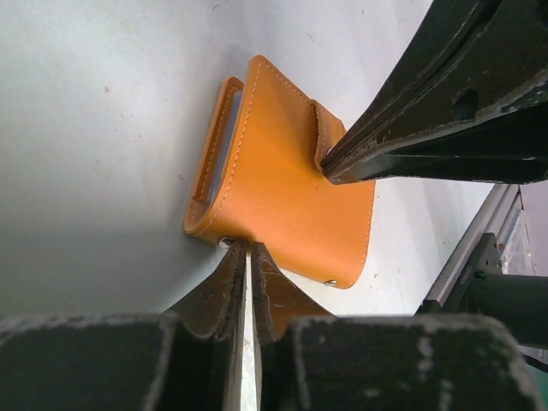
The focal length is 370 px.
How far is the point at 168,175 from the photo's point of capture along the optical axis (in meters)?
0.14

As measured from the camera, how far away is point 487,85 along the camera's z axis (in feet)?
0.30

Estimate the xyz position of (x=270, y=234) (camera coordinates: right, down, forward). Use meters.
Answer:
(-0.002, 0.012, 0.151)

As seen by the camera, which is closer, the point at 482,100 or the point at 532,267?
the point at 482,100

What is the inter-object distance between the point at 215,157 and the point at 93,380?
126 millimetres

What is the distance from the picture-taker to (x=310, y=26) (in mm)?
216

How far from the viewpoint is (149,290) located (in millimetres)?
129

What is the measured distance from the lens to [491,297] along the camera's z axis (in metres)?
0.34

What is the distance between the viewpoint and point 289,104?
159 millimetres

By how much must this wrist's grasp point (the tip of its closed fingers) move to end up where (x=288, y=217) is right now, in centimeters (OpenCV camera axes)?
(1.7, -1.3, 0.9)

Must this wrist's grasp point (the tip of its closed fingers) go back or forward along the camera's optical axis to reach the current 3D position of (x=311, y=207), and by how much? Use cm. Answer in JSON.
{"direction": "forward", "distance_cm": 1.9}

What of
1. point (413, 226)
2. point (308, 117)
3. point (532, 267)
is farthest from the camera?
point (532, 267)

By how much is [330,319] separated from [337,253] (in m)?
0.15

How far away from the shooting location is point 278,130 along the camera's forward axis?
153 mm

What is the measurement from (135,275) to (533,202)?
2.131 ft

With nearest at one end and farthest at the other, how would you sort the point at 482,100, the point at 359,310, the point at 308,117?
the point at 482,100 < the point at 308,117 < the point at 359,310

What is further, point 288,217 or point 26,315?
point 288,217

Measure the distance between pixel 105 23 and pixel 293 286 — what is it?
11.0 cm

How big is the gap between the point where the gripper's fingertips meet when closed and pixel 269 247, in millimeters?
10

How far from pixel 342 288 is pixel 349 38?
6.48 inches

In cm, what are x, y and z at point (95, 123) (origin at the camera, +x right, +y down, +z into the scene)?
(-6.0, -2.7, 11.9)

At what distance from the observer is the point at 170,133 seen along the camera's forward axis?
0.462 feet

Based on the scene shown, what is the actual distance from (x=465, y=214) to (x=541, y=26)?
1.162 ft

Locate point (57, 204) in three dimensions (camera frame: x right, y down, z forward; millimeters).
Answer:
(-67, 0, 109)

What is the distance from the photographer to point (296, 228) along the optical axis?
162 millimetres

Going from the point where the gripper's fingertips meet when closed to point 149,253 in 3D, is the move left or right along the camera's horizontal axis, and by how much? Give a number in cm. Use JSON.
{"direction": "left", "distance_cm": 3.4}

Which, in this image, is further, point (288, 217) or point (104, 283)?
point (288, 217)
